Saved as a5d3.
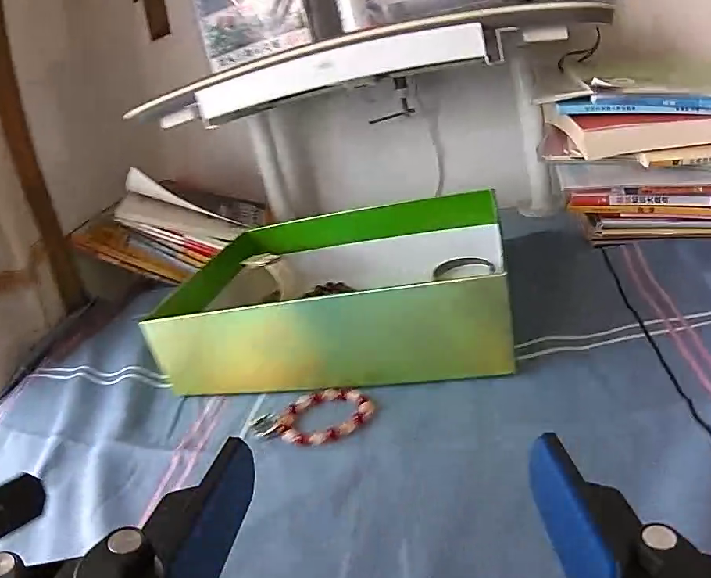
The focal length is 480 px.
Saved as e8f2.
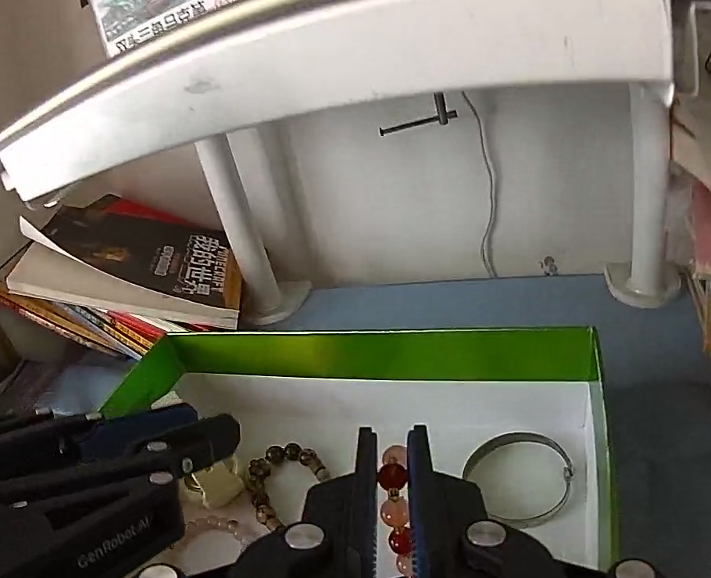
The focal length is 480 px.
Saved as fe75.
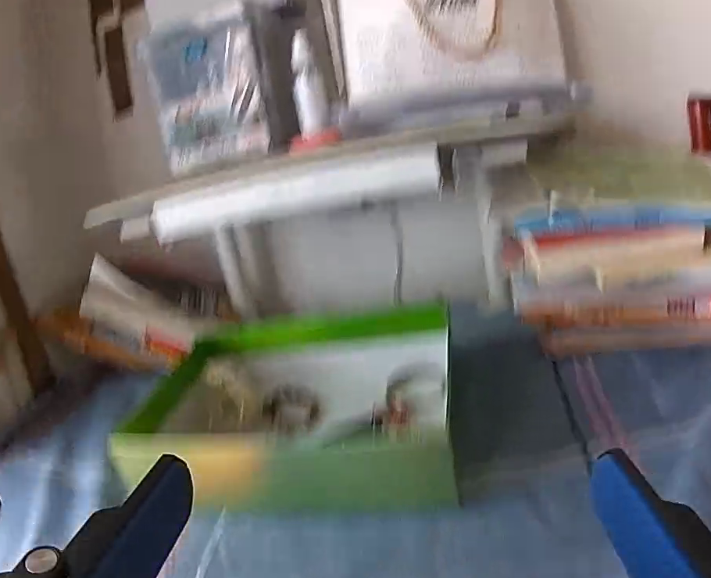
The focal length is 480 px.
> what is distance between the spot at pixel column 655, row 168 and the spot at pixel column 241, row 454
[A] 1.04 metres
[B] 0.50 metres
[B]
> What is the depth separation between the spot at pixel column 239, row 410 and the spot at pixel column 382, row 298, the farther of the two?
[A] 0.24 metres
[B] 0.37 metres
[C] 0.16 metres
[A]
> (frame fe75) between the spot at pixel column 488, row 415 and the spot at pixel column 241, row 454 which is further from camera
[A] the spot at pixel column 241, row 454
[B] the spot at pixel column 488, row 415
[B]
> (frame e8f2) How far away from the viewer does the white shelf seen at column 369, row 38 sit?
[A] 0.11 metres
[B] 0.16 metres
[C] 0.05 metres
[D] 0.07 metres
[A]
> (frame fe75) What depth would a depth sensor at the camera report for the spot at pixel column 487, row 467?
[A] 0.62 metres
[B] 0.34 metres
[B]
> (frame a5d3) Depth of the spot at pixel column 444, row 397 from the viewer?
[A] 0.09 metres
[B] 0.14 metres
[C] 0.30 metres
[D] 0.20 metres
[C]
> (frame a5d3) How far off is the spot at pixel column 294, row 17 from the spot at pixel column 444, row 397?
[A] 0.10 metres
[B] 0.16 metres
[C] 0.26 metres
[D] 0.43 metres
[D]
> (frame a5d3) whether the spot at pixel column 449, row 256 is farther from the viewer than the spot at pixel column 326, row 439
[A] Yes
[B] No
[A]
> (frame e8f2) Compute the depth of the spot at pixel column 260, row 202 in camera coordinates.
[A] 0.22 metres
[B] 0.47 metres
[B]
